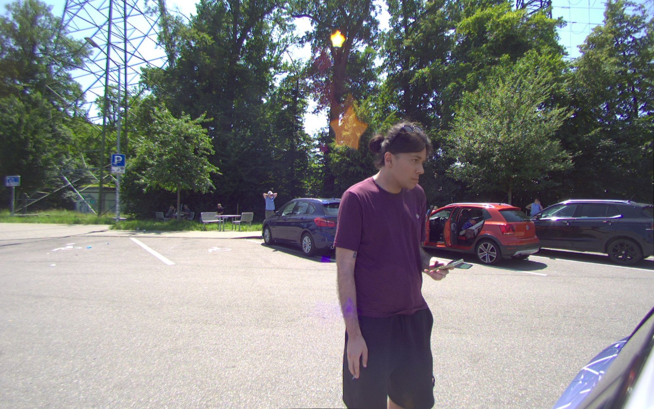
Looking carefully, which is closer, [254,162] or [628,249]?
[628,249]

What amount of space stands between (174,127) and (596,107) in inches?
998

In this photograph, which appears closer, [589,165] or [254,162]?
[589,165]

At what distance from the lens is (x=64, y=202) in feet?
153

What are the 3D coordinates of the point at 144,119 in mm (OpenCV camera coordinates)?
(-14754, -6460, 28030)

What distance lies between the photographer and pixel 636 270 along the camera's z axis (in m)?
7.52

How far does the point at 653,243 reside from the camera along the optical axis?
26.3ft

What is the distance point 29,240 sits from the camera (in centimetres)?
1227

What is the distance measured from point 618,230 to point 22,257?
1518 cm

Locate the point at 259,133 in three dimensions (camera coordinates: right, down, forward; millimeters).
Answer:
(-5620, -5758, 30160)

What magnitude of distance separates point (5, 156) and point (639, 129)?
43.7 meters

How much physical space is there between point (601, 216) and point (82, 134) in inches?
2588

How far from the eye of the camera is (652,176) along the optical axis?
62.8ft

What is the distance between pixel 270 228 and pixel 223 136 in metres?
17.2

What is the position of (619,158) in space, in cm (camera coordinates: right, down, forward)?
(1751, -240, 1996)

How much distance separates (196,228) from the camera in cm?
1686

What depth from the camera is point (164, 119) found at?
1810 cm

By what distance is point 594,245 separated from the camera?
8.91 m

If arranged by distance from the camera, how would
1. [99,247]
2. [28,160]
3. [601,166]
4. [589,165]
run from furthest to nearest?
1. [28,160]
2. [601,166]
3. [589,165]
4. [99,247]

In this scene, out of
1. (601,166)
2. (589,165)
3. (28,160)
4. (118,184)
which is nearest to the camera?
(589,165)

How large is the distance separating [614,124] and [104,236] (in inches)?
1099

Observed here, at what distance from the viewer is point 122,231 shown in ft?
50.9
